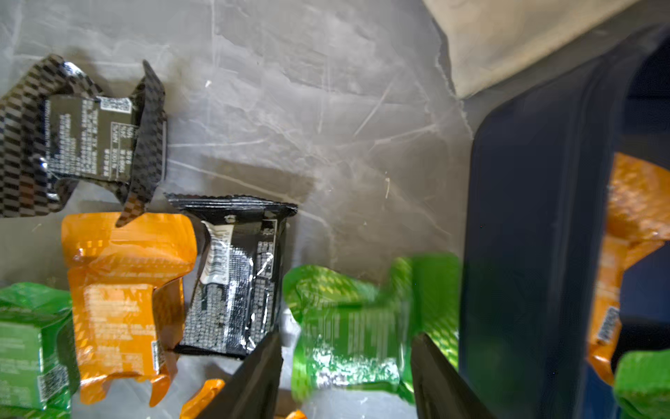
how much distance between gripper fingers and the orange packet seen at (x=129, y=264)
Tell me briefly.
Around 10.8 centimeters, I'd say.
